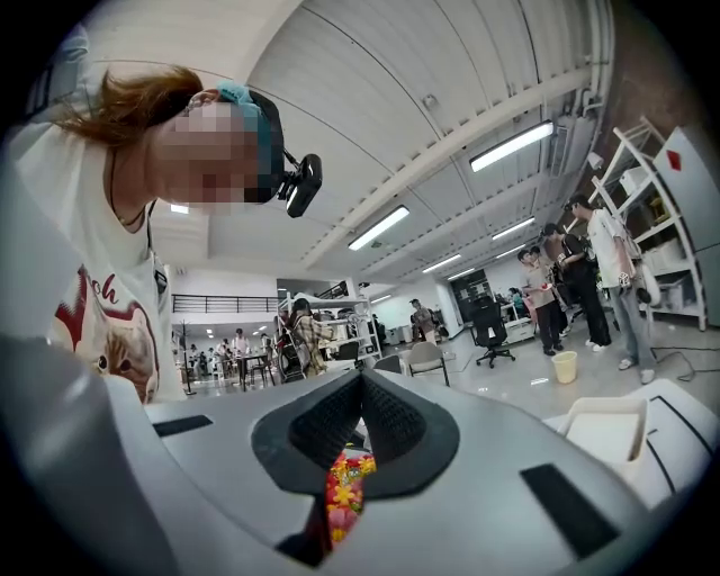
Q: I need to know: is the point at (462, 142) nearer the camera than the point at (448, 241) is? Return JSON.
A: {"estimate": true}
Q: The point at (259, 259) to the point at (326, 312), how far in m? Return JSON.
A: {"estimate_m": 1.84}
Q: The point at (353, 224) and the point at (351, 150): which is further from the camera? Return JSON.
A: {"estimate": "point at (353, 224)"}
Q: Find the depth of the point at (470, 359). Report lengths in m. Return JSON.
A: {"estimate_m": 2.95}
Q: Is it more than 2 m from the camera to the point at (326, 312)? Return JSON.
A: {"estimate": true}
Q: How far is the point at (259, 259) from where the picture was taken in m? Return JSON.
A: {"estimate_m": 3.25}
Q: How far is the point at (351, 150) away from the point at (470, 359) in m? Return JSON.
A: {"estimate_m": 4.02}
